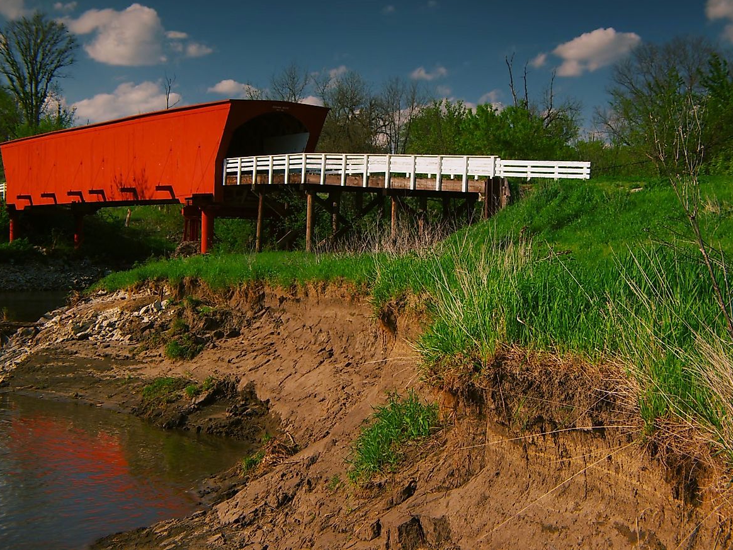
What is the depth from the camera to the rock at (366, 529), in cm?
545.3
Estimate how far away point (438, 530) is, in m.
5.145
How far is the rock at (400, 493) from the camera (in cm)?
573.0
